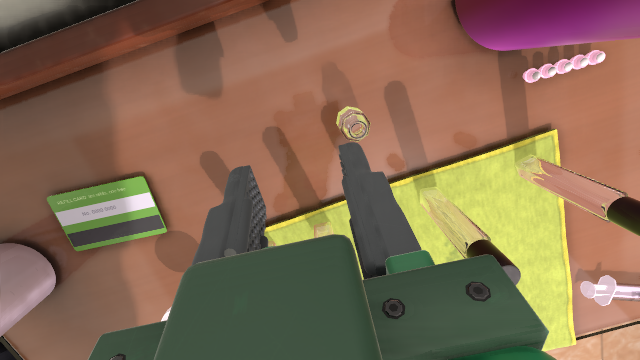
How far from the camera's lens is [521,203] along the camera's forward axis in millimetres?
279

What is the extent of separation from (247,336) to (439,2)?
0.26 m

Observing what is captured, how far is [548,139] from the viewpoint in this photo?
25.9cm

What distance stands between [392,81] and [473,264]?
20.1cm

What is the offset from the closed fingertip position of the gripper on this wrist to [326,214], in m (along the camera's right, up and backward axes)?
(0.016, -0.031, -0.116)

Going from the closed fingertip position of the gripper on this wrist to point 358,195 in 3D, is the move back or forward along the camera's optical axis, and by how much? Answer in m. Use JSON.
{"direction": "back", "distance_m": 0.043}

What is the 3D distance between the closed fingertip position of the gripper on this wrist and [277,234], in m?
0.13

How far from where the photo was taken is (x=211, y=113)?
0.815 feet

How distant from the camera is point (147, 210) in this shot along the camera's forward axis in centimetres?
26.9

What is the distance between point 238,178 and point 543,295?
334 mm

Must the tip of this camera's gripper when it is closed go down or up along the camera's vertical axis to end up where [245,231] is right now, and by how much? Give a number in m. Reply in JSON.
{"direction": "down", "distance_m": 0.020}

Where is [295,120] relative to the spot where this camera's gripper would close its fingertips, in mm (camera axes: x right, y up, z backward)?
(-10, 47, -95)

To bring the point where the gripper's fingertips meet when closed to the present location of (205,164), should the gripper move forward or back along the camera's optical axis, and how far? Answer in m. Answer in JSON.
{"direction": "forward", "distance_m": 0.104}

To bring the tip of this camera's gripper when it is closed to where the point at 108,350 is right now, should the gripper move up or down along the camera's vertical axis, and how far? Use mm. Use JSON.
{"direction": "down", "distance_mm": 39}

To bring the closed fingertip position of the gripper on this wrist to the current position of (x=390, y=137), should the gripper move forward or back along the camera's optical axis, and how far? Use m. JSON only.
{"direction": "forward", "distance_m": 0.102}

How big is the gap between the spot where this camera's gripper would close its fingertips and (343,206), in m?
0.12

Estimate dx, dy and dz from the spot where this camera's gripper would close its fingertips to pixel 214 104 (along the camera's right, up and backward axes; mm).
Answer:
(-73, 58, -88)

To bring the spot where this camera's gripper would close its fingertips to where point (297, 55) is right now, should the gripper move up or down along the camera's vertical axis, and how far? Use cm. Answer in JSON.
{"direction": "up", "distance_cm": 9.3}

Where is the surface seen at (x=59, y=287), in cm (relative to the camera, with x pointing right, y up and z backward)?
(-24.7, -10.2, -29.7)

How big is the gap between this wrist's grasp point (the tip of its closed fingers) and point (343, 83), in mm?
118
